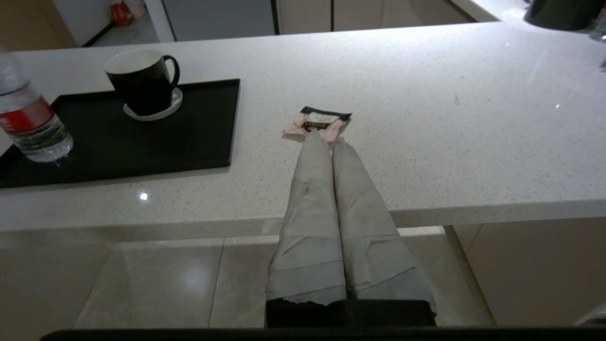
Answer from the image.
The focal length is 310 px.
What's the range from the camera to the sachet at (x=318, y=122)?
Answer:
I'd estimate 0.488 meters.
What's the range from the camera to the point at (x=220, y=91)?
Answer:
I'd estimate 0.583 meters.
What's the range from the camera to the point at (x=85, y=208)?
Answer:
I'd estimate 0.397 meters.
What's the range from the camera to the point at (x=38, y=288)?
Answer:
I'd estimate 1.005 meters.
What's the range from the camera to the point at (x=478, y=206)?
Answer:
I'd estimate 0.363 meters.
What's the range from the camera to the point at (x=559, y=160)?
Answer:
I'd estimate 0.408 meters.
